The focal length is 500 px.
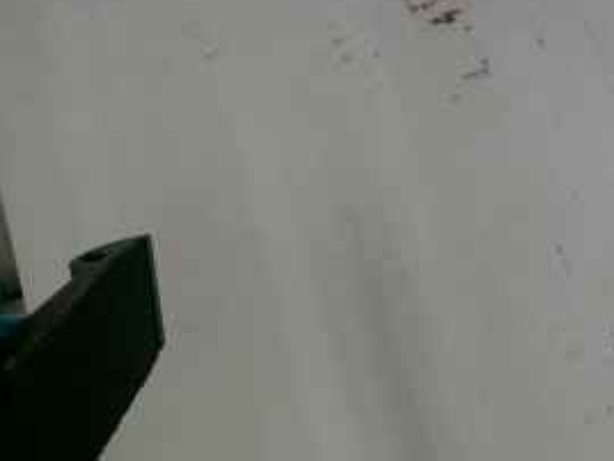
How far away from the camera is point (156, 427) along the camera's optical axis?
0.222 metres

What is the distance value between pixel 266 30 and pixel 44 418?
227 mm

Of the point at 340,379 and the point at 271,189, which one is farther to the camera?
the point at 271,189

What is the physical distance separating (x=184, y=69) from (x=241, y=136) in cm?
4.8

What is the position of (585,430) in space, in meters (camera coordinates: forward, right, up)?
(0.200, 0.115, -0.082)

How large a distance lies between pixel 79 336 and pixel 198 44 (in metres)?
0.216

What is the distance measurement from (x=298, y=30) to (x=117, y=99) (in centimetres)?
9.8

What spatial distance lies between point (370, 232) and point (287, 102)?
0.077 m

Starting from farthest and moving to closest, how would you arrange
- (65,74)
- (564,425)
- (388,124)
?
(65,74)
(388,124)
(564,425)

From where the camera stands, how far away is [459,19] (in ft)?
0.794

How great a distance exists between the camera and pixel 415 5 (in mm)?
246

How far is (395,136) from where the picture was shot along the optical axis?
234 millimetres

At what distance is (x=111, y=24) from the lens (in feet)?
0.871

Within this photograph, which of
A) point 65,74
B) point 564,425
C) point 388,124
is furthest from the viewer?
point 65,74

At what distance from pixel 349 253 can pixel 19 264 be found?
0.517ft

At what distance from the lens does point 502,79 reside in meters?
0.233

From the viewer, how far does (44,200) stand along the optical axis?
0.250 meters

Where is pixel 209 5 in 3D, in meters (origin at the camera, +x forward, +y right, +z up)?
(0.261, -0.051, 0.117)

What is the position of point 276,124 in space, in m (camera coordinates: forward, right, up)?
(0.243, -0.015, 0.051)

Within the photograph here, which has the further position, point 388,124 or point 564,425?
point 388,124

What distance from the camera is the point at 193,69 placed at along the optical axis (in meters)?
0.254

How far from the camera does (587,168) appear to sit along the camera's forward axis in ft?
0.722

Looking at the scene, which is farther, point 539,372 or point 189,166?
point 189,166
